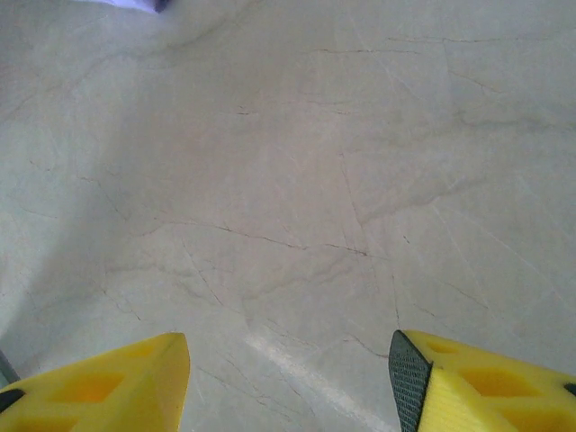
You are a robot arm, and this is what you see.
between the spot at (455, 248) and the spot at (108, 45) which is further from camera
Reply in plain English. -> The spot at (108, 45) is further.
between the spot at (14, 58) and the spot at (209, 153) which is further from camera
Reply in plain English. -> The spot at (14, 58) is further.
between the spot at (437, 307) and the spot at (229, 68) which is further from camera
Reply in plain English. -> The spot at (229, 68) is further.
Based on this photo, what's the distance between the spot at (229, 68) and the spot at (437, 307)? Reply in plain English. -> 8.0 in or so.
